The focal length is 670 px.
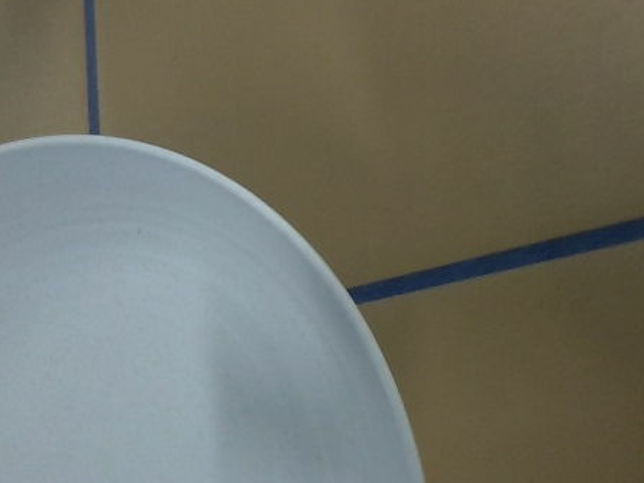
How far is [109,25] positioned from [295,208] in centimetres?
22.5

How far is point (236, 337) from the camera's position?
0.189 metres

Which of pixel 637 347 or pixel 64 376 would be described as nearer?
pixel 64 376

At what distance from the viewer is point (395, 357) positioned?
341 millimetres

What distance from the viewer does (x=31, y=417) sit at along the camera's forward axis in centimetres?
20.5

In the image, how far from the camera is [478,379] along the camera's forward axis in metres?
0.318

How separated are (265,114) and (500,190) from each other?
0.514ft

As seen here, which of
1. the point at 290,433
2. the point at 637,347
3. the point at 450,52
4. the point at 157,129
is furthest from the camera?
the point at 157,129

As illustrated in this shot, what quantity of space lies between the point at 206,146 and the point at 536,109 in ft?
0.681

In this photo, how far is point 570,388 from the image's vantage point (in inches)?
11.67

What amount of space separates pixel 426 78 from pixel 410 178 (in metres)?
0.056

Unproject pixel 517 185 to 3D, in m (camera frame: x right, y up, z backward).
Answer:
(0.096, 0.027, -0.322)

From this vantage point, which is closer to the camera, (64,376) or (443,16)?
(64,376)

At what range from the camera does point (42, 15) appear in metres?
0.535

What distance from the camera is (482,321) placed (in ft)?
1.053

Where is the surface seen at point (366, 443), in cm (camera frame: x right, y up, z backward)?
(1.2, -5.1, -17.2)

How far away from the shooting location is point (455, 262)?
0.333 m

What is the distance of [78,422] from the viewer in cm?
20.0

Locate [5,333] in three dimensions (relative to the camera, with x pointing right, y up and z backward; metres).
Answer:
(-0.094, -0.027, -0.208)

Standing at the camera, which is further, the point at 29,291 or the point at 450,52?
the point at 450,52

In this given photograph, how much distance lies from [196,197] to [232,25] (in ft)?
0.921

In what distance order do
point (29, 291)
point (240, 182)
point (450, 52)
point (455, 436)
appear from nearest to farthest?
point (29, 291), point (455, 436), point (450, 52), point (240, 182)

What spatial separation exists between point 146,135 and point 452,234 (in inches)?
9.02
